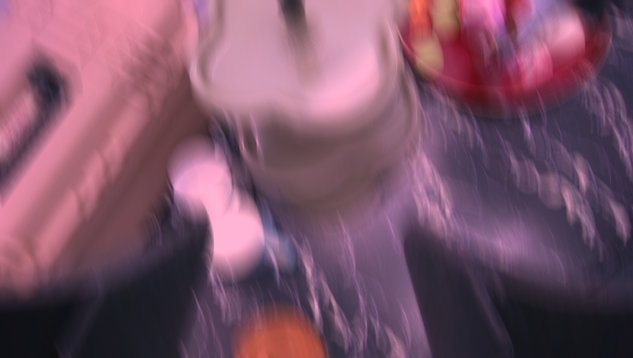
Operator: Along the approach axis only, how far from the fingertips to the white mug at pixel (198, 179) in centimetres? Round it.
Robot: roughly 20 cm
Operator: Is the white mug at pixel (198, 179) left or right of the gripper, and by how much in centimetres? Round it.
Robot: left 15 cm
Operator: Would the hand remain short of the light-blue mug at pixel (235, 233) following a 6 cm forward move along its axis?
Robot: yes
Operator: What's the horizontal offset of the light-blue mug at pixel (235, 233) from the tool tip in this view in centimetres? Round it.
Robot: left 9 cm
